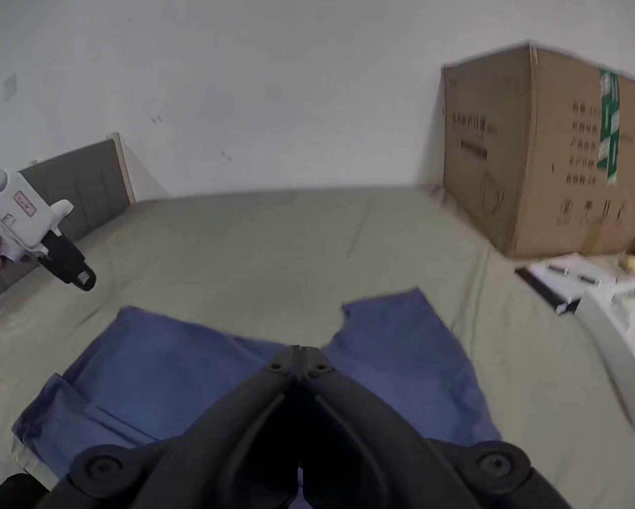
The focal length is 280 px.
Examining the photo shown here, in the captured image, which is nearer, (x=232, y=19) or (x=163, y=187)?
(x=232, y=19)

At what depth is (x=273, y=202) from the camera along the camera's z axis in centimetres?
102.9

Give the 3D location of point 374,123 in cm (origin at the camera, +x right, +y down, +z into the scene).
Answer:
(23.0, -51.0, 102.6)

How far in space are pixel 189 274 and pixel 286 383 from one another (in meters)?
0.608

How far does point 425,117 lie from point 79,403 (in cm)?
130.3

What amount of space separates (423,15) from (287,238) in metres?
0.994

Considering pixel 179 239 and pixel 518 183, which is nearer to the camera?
pixel 518 183

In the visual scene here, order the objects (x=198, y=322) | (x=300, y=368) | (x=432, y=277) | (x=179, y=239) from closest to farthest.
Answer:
(x=300, y=368) → (x=198, y=322) → (x=432, y=277) → (x=179, y=239)

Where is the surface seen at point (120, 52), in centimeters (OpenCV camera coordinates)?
(-93.3, -95.2, 89.5)

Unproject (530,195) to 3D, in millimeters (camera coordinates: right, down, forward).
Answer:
(475, -118, 510)

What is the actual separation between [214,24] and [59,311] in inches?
45.95

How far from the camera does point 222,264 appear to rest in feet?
2.151

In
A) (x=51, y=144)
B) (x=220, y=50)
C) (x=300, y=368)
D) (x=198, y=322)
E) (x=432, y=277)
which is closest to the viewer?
(x=300, y=368)

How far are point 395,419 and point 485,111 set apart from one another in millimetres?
831

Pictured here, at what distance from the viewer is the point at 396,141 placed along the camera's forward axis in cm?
105.3

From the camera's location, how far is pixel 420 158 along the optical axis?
1.076 meters

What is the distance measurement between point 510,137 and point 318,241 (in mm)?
543

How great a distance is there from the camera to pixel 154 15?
814mm

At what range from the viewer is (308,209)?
3.069ft

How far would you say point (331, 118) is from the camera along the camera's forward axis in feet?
3.381

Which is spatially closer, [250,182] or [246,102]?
[246,102]

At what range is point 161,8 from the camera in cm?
79.8

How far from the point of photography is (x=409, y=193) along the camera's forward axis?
1023 millimetres
